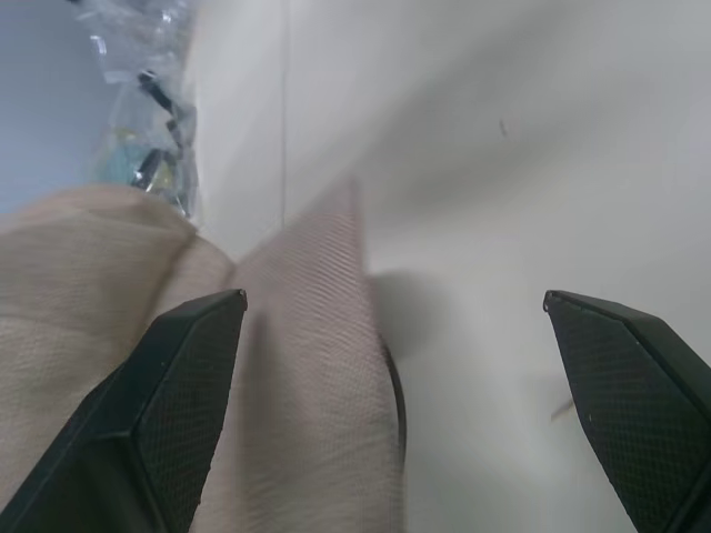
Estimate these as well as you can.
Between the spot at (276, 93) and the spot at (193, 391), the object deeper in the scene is the spot at (276, 93).
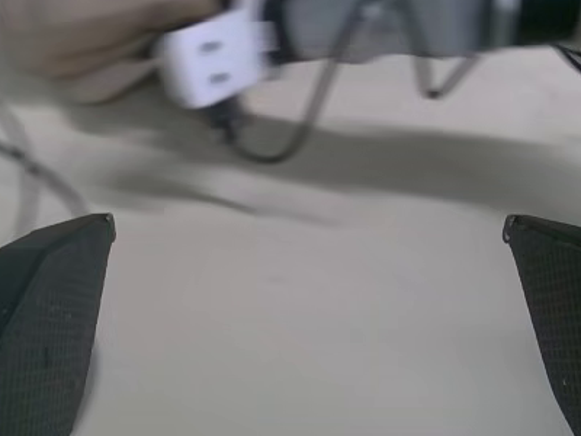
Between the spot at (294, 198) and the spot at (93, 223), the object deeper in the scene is the spot at (294, 198).
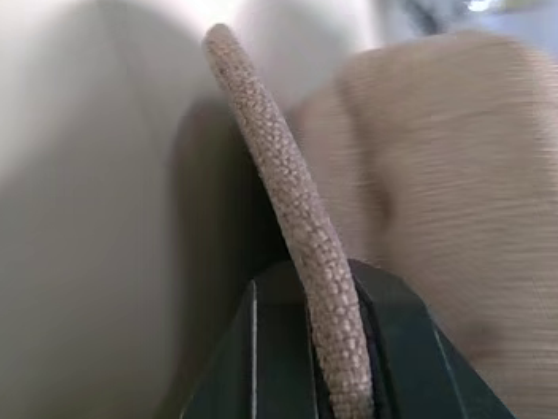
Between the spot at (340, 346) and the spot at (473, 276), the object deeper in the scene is the spot at (473, 276).
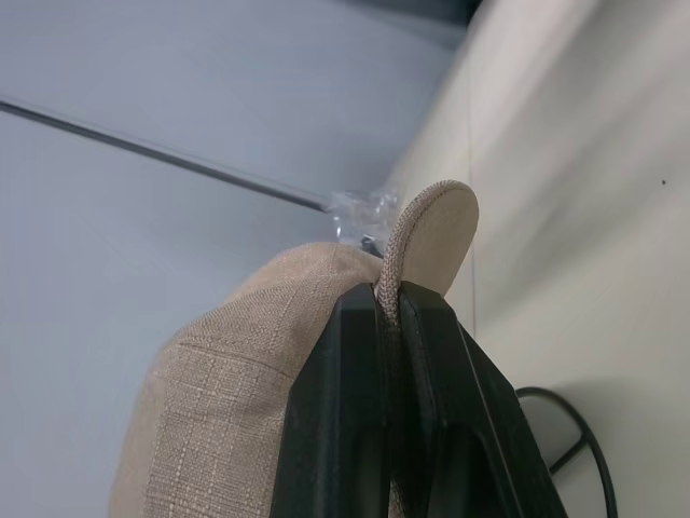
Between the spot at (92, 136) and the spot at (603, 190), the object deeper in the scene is the spot at (92, 136).
